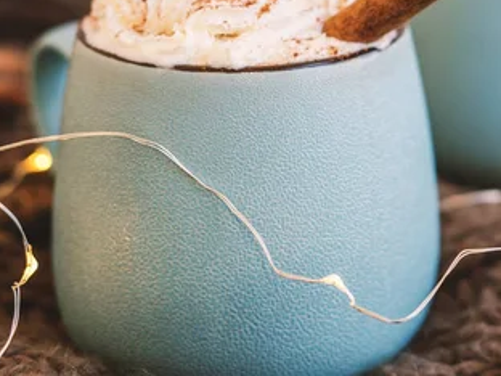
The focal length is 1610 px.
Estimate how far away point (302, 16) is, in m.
0.399
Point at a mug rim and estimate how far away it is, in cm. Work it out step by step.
Position in the image: (249, 68)
Edges: (76, 42), (400, 39)
Apparent span = sqrt((400 - 76)^2 + (42 - 39)^2) = 324 px
True span: about 7.9 cm
Distance = focal length * true span / apparent span = 1610 * 7.9 / 324 = 39.3 cm
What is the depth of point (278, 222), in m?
0.386
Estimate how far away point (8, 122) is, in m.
0.542
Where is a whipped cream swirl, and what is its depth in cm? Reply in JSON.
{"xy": [224, 8], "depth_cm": 39.1}
